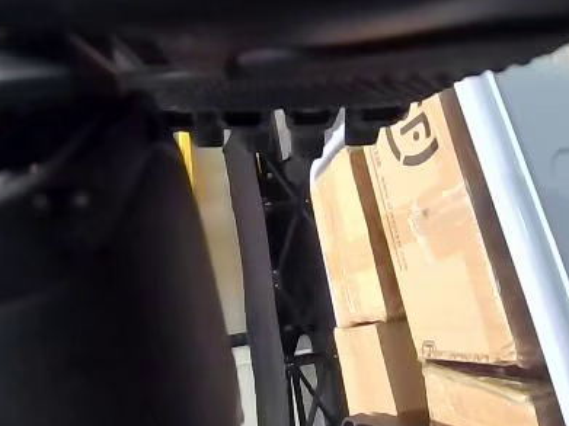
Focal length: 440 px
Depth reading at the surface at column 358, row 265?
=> 52.9 centimeters
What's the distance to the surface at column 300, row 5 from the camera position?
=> 5.2 centimeters
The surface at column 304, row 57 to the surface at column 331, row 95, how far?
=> 1.4 centimeters
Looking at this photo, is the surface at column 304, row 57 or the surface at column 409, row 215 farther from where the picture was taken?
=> the surface at column 409, row 215
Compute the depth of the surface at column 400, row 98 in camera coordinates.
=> 7.7 centimeters
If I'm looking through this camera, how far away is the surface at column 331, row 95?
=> 7.3 centimeters
